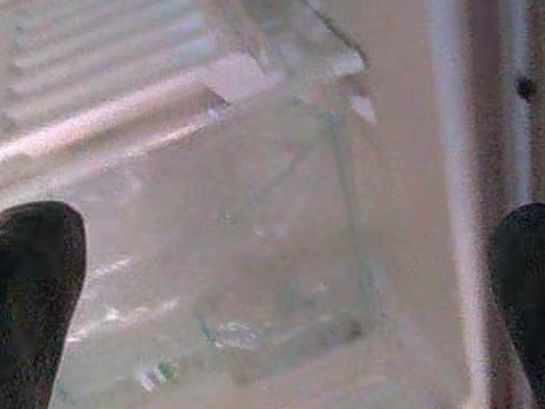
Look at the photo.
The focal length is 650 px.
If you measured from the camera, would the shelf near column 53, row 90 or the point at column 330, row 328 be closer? The shelf near column 53, row 90.
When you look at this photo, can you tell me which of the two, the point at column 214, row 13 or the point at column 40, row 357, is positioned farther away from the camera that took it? The point at column 214, row 13.
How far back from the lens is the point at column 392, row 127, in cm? 31.8 cm.
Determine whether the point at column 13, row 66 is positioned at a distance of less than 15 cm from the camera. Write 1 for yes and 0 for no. 0
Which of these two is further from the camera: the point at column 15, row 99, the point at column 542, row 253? The point at column 15, row 99.
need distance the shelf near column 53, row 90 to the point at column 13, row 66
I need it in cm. 6.3 cm.
